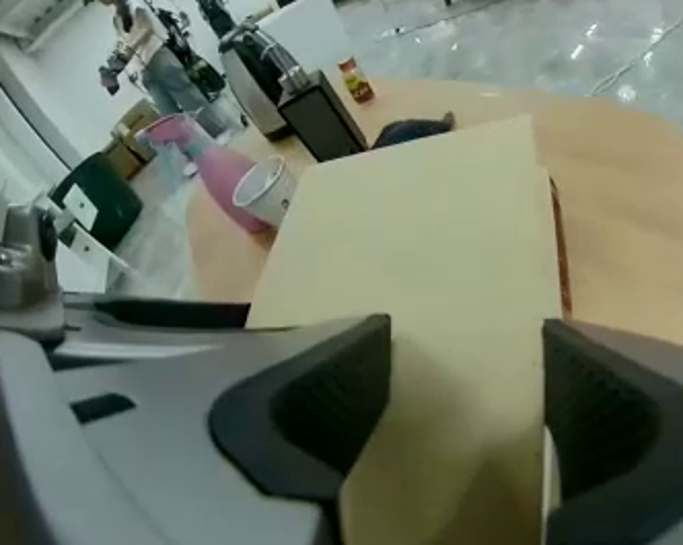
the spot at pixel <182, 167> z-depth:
2.94 meters.
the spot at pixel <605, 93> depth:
0.68 meters.
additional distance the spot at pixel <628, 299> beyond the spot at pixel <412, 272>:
0.03 meters.
